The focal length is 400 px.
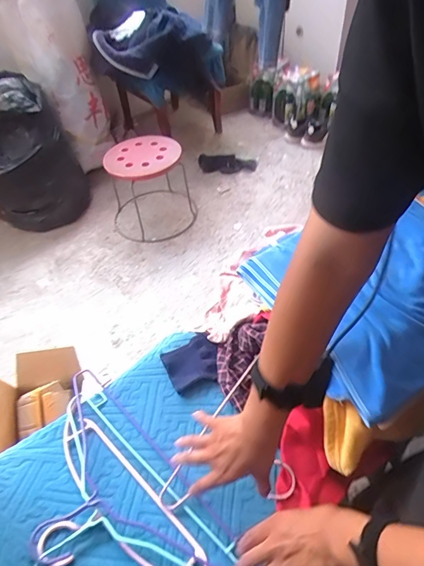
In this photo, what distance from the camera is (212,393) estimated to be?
70.7cm

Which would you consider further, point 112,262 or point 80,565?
point 112,262

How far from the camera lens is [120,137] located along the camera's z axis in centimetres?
217.0

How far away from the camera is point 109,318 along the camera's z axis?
1.415 m

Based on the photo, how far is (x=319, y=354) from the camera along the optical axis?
1.332 ft

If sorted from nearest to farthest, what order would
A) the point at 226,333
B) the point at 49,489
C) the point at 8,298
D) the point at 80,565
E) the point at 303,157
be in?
the point at 80,565, the point at 49,489, the point at 226,333, the point at 8,298, the point at 303,157

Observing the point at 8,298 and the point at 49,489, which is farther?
the point at 8,298

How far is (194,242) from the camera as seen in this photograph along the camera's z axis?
164.9 centimetres

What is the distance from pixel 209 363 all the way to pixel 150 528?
282mm

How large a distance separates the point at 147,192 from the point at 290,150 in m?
0.777

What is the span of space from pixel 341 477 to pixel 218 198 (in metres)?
1.448

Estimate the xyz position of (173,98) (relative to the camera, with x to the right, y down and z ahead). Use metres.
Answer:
(-0.237, -1.141, 2.453)

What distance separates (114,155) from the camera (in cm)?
158.2

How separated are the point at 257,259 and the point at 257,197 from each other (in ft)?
3.894

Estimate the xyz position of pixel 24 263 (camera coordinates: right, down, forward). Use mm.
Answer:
(-773, -80, 1640)

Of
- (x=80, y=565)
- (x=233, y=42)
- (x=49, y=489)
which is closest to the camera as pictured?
(x=80, y=565)

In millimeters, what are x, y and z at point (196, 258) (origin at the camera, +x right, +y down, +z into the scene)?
(-62, -98, 1592)

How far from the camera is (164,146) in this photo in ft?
5.292

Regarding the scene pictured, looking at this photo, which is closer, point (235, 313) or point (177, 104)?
point (235, 313)

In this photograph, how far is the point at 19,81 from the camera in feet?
5.247

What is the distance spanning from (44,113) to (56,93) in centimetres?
13.6

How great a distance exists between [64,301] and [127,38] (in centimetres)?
111.6

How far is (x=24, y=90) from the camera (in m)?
1.582
